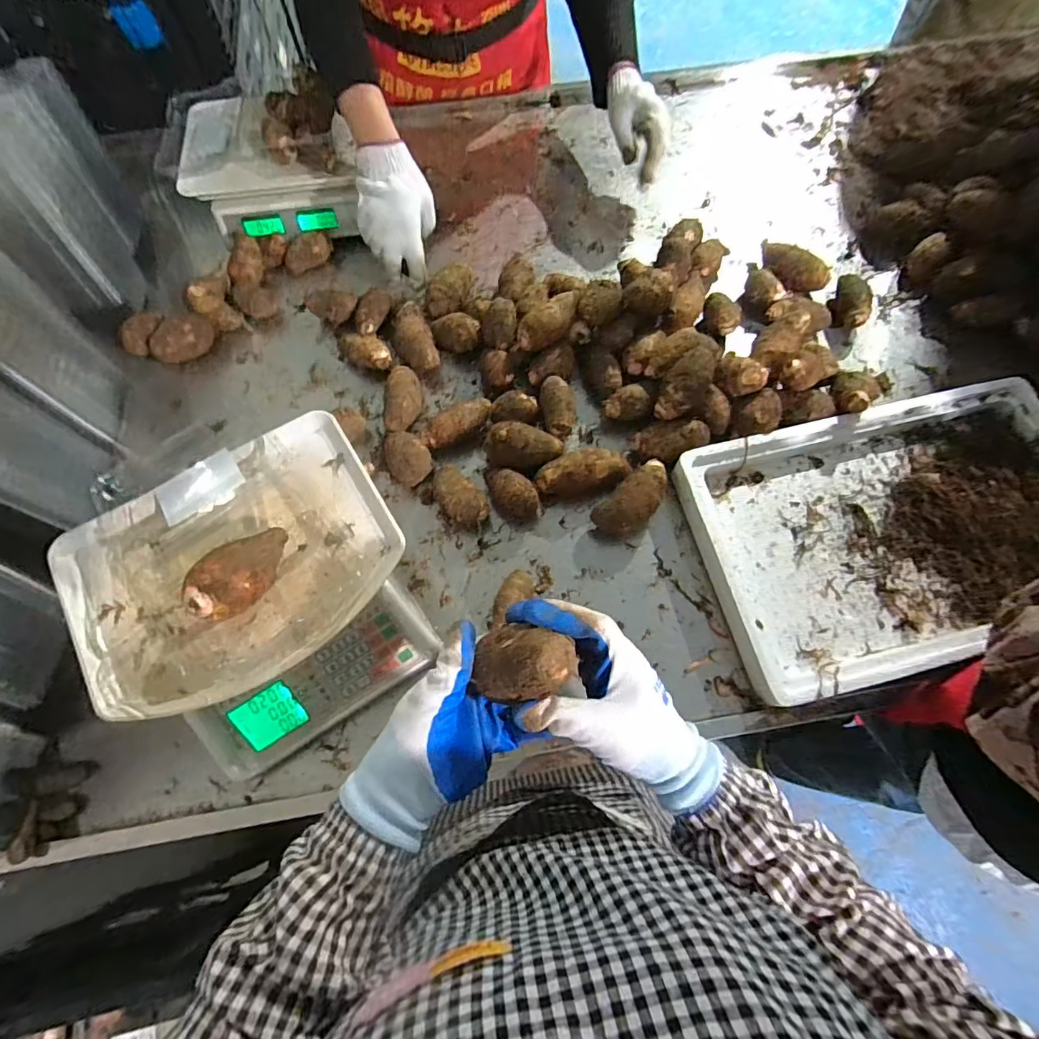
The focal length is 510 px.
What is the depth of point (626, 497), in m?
0.58
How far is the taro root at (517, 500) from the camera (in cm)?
61.7
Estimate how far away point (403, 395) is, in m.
0.64
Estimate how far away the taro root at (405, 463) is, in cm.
62.4
